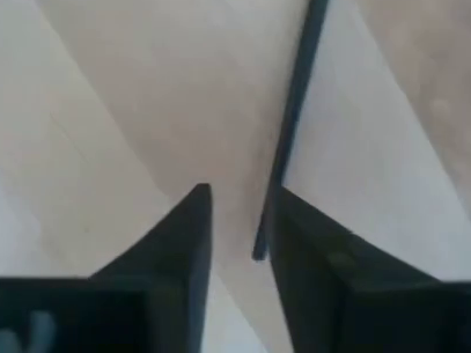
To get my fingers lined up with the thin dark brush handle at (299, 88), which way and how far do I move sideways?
Right by 2.2 cm.

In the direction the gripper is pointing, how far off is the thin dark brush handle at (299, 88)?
About 3.4 cm.

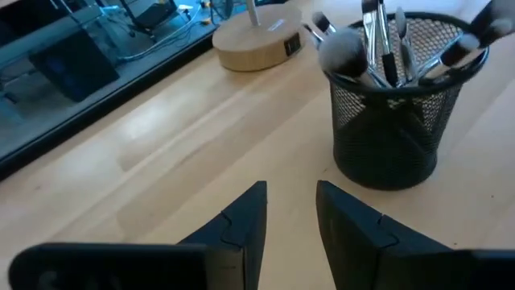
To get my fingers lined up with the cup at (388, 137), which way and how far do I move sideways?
Right by 7.5 cm.

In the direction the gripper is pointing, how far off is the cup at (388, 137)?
About 6.8 cm.

